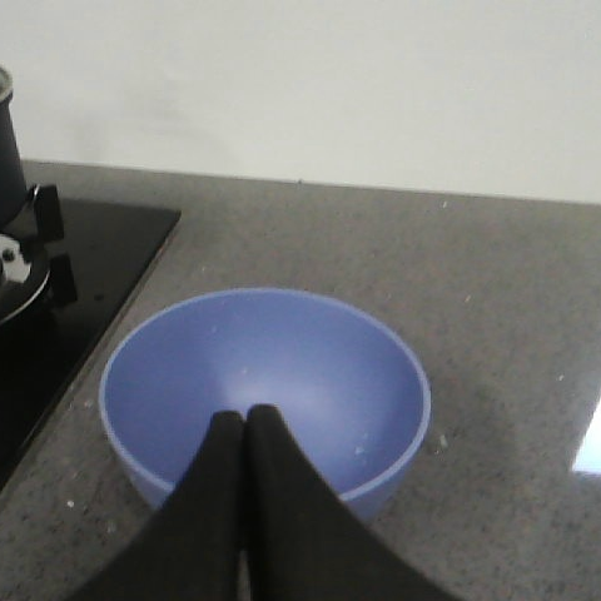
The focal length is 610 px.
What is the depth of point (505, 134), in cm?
60.8
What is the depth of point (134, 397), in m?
0.307
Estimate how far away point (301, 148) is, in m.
0.646
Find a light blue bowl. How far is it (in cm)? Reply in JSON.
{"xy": [346, 382], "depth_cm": 33.1}
